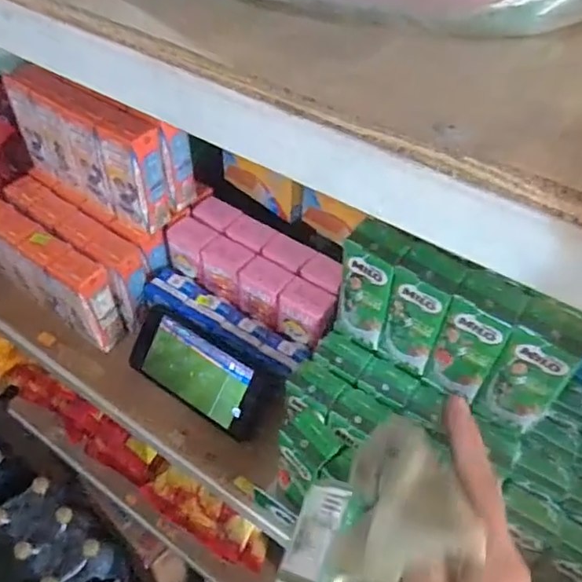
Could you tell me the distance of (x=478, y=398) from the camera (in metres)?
0.48

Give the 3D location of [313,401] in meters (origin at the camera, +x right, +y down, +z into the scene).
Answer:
(0.020, 0.097, 0.487)

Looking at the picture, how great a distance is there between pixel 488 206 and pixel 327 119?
0.07 metres

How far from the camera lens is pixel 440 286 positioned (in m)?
0.42

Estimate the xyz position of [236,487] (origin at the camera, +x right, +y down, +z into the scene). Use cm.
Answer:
(-5.4, 19.7, 56.0)

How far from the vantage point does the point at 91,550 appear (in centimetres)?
112.7

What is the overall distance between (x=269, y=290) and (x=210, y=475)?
0.20m

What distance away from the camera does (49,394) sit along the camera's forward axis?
3.237 ft

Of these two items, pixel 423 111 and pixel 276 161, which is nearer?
pixel 423 111

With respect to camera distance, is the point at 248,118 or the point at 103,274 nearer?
the point at 248,118

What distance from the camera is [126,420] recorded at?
0.63 meters

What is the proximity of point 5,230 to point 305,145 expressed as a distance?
0.52 m

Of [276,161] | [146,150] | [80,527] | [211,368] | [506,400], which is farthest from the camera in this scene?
[80,527]

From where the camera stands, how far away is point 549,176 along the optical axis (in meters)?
0.17

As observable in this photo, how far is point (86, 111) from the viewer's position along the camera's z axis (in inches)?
21.16

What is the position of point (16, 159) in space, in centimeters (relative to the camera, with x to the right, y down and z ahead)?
(-34.0, -16.4, 68.7)

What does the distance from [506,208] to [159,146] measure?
44.8cm

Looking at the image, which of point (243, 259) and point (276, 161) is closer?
point (276, 161)

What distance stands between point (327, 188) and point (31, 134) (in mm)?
542

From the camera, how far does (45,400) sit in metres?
0.99

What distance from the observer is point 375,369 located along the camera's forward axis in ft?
1.66

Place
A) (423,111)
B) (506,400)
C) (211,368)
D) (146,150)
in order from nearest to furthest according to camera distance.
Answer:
1. (423,111)
2. (506,400)
3. (146,150)
4. (211,368)

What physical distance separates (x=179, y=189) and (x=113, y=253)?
0.329 feet
